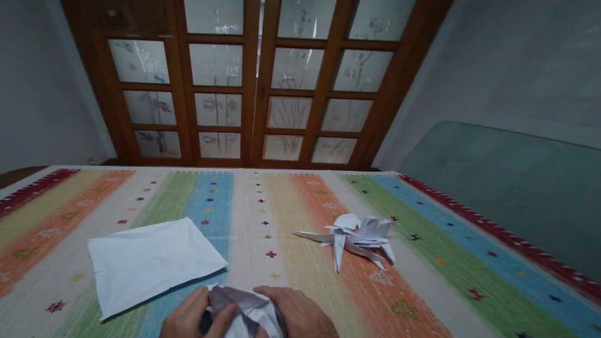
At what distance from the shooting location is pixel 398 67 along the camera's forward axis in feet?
7.339

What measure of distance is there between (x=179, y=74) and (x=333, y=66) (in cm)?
121.2

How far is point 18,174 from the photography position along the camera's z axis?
591 millimetres

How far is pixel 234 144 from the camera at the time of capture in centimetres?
227.5

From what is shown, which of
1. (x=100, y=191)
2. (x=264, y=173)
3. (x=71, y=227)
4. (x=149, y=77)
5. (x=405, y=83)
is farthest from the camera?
(x=405, y=83)

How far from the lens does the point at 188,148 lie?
220.8 cm

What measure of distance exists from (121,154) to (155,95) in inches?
32.90

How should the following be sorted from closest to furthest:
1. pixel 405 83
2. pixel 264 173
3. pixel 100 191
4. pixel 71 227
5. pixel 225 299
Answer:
pixel 225 299
pixel 71 227
pixel 100 191
pixel 264 173
pixel 405 83

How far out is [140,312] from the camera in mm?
272

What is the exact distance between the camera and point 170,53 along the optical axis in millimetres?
1701

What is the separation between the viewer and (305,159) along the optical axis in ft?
8.369

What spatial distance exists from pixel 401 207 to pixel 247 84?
1797mm

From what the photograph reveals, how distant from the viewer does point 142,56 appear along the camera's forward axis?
1.697 m

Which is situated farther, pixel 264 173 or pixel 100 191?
pixel 264 173

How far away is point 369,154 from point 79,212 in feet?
8.415

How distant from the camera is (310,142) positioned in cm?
244.9

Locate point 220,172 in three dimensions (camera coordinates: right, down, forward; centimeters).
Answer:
(-29.0, 1.5, 81.0)

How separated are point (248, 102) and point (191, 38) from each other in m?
0.692

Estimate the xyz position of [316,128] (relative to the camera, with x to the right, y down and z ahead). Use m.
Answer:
(0.136, -0.499, 2.358)

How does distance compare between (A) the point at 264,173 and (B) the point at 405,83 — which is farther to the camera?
(B) the point at 405,83

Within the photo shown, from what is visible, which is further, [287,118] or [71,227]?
[287,118]

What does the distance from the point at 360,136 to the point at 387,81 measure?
618 millimetres

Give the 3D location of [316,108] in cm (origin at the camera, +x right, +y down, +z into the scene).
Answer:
(12.3, -70.0, 222.5)
